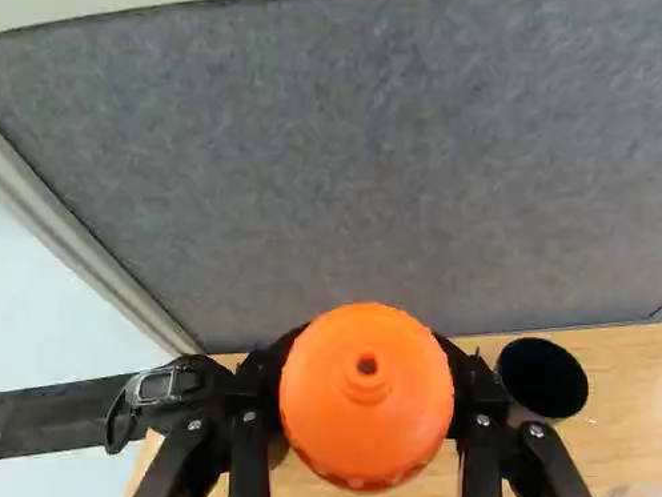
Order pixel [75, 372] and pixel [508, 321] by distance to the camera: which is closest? pixel [508, 321]
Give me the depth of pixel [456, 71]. 26.1 cm
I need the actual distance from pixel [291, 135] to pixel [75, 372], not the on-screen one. 162.8 cm
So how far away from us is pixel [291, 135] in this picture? 30.3 cm
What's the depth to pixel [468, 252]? 40.5 cm
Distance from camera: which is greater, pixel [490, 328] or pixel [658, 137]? pixel [490, 328]
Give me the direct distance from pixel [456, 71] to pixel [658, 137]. 22.6 cm
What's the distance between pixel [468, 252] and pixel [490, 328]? 21.4 cm
